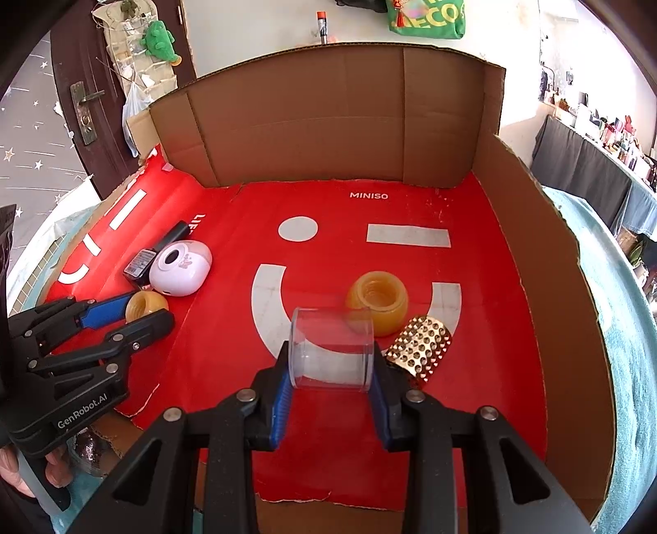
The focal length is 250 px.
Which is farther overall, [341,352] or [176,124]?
[176,124]

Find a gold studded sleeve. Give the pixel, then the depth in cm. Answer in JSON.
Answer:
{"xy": [419, 349], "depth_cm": 10.6}

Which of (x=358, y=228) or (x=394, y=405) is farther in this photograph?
(x=358, y=228)

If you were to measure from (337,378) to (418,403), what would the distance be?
1.53 inches

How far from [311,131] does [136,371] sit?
245 mm

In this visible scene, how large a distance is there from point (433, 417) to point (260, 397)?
58mm

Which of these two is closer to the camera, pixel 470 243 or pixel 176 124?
pixel 470 243

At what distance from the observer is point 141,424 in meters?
0.101

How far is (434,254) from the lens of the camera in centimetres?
17.1

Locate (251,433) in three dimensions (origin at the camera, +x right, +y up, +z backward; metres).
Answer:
(-0.024, -0.045, -0.065)

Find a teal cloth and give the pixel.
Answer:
(628, 370)

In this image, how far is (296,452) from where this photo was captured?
10.1cm

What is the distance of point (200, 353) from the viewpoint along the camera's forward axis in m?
0.137

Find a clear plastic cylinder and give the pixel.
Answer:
[331, 349]

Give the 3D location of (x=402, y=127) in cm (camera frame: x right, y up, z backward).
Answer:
(6.4, 13.7, -18.1)

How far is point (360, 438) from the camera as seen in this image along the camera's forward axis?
0.339ft

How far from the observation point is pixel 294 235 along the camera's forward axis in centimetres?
19.5

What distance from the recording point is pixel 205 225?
22.1cm

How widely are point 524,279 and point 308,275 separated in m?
0.137

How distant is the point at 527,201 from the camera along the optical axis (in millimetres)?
103
